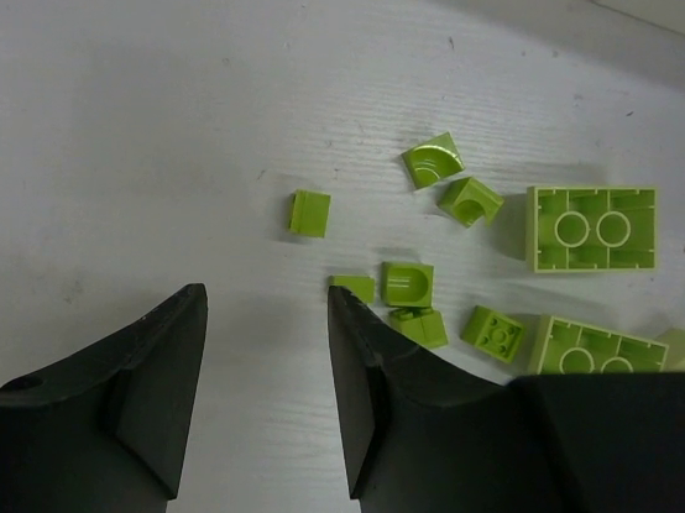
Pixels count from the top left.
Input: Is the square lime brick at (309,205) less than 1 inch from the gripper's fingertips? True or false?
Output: False.
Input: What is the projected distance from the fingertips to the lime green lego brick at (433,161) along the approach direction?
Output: 2.2 inches.
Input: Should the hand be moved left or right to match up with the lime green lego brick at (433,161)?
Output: Right.
